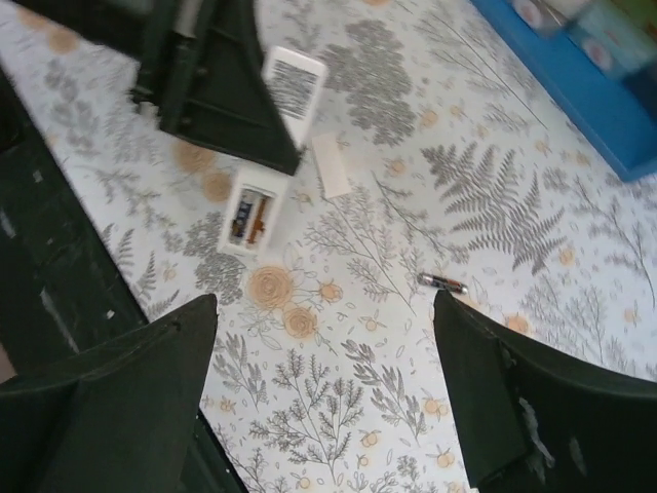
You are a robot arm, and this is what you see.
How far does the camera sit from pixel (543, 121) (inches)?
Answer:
15.2 in
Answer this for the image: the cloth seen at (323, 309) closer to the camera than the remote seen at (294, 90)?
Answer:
Nope
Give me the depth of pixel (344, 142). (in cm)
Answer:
38.1 cm
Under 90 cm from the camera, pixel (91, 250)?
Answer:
Yep
